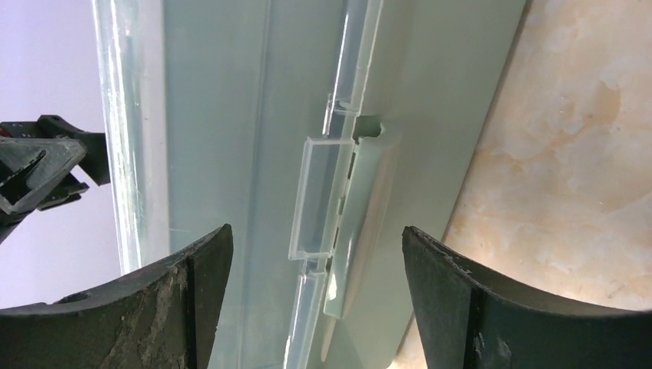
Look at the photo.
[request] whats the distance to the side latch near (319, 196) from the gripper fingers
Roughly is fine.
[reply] 1 in.
